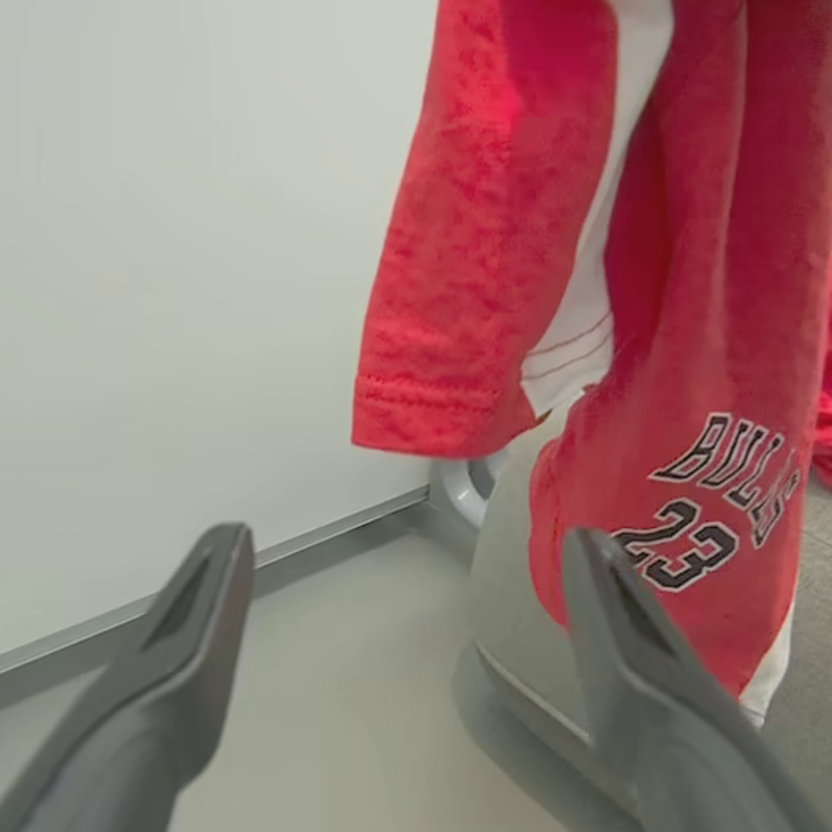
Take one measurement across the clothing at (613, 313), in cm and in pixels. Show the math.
Actual span ~ 11.0 cm
Edges: (375, 284), (822, 339)
Span in the image = sqrt((822 - 375)**2 + (339 - 284)**2) = 450 px
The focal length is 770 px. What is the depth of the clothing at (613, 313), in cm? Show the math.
Distance = focal length * actual span / span in the image = 770 * 11.0 / 450 = 18.8 cm
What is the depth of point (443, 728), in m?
0.713
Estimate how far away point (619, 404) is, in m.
0.215
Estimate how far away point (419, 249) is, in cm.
18.1
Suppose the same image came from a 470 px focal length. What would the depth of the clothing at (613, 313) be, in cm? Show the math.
Distance = focal length * actual span / span in the image = 470 * 11.0 / 450 = 11.5 cm
